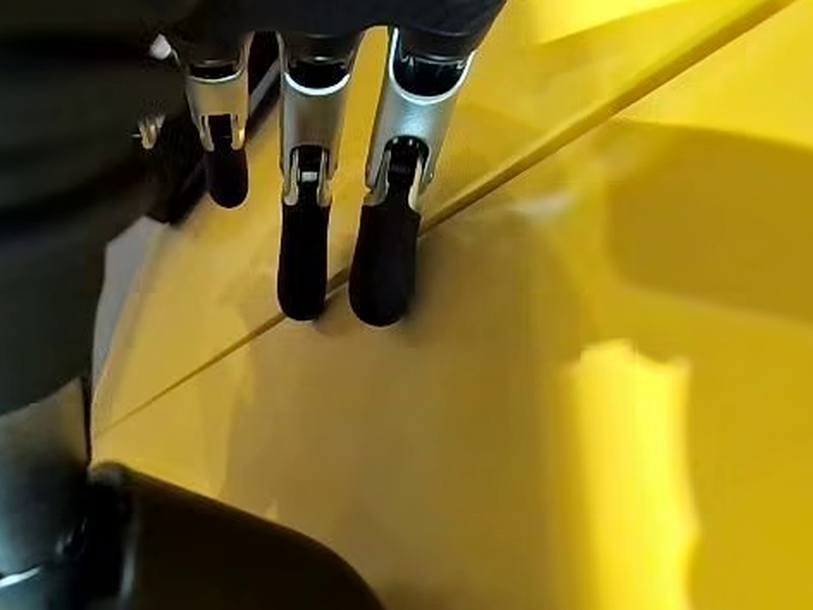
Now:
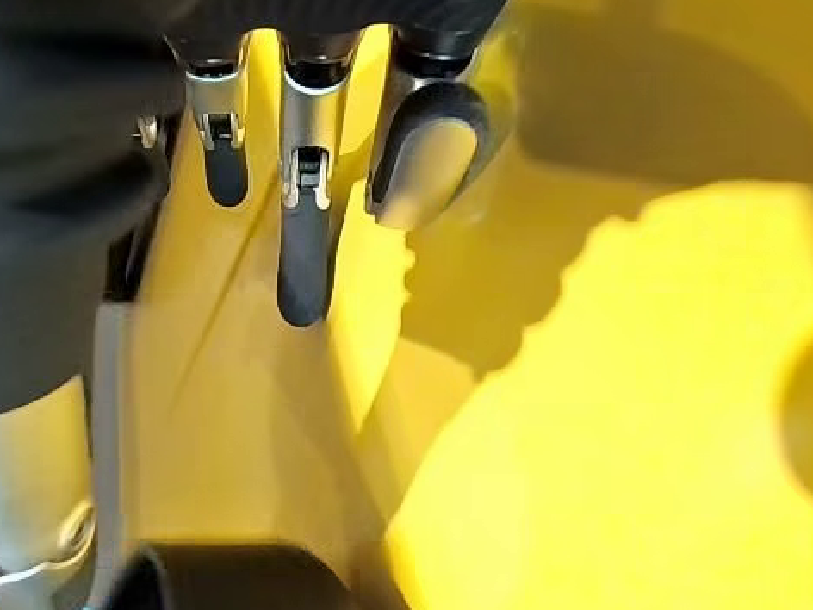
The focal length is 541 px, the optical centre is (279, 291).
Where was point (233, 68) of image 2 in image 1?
on the gripper
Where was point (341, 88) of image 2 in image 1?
on the gripper
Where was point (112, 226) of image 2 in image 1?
on the gripper
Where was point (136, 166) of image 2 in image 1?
on the gripper
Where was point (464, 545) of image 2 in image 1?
out of view
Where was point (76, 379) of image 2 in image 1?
on the gripper
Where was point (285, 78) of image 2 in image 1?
on the gripper
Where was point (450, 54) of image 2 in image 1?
on the gripper
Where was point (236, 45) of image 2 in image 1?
on the gripper
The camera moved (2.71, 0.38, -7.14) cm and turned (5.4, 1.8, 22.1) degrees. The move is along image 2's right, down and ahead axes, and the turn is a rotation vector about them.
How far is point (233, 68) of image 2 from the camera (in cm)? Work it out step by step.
Same point in image 1: it moves with the camera, so can't triangulate
Depth by eye ≈ 13.2 cm
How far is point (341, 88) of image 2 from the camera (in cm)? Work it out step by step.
Same point in image 1: it moves with the camera, so can't triangulate
Depth by eye ≈ 11.6 cm
